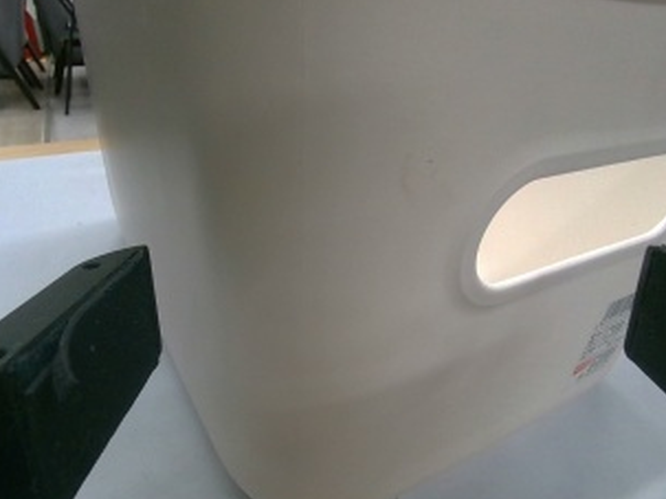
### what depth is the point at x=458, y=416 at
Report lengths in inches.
5.8

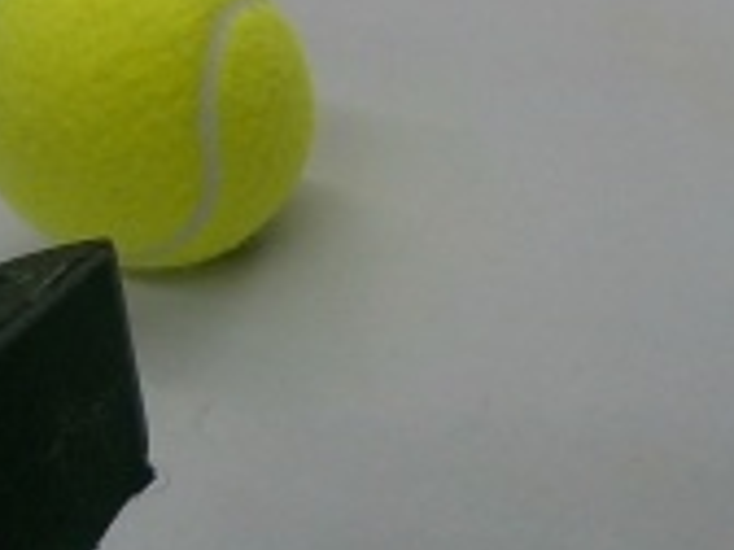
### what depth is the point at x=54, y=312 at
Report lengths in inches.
3.2

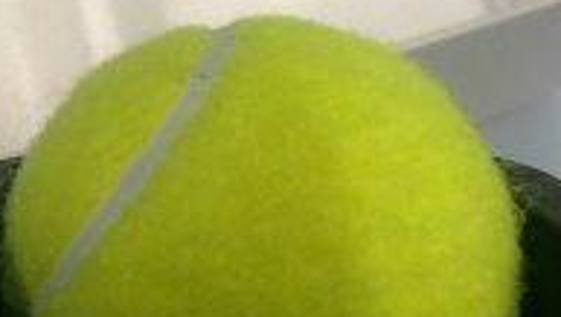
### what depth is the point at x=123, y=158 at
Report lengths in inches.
2.8

